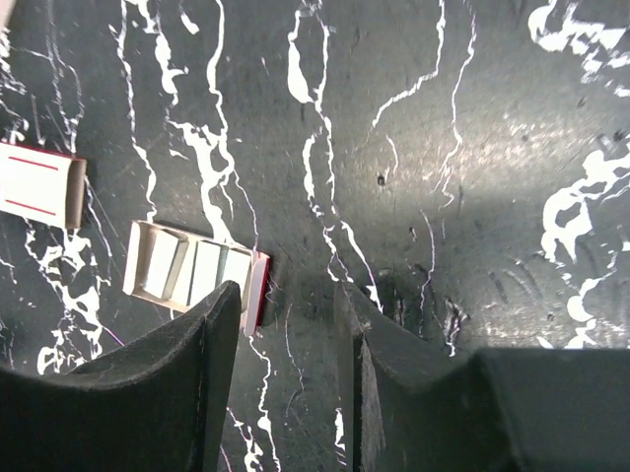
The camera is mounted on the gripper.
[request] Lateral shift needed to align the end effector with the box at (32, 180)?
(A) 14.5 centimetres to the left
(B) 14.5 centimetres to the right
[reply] A
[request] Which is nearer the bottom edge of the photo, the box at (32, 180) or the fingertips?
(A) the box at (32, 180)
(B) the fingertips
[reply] B
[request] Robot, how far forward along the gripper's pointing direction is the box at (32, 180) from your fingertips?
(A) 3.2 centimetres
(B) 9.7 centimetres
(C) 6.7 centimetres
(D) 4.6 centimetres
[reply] B
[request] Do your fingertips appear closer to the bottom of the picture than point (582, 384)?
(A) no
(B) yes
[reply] A
